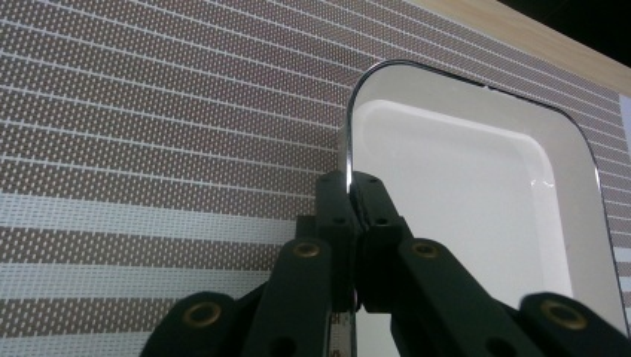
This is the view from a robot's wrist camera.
Query: Work out how far the spot at pixel column 328, row 256 is from the camera's viewpoint. Answer in millimeters.
Result: 70 millimeters
Query: Guess how far the tray seen at column 460, row 201 is from the lens. Answer in millimeters.
Result: 194 millimeters
Query: Which has more distance from the camera: the spot at pixel column 404, row 27 or the spot at pixel column 326, row 240?
Result: The spot at pixel column 404, row 27
Query: What depth would a depth sensor at the camera report for the spot at pixel column 122, row 201? Answer in millimeters.
Result: 122 millimeters
Query: Depth estimate for the spot at pixel column 316, row 23, please. Answer in millimeters.
Result: 179 millimeters
Query: Find the distance between the spot at pixel column 255, row 177 and the camera. Answer in millimeters.
Result: 146 millimeters
Query: Roughly how far is the tray seen at column 460, row 201 from the spot at pixel column 404, row 27 in the actual scene? Answer in millimeters.
Result: 117 millimeters
Query: the depth at the spot at pixel column 543, row 240? Answer in millimeters.
Result: 212 millimeters
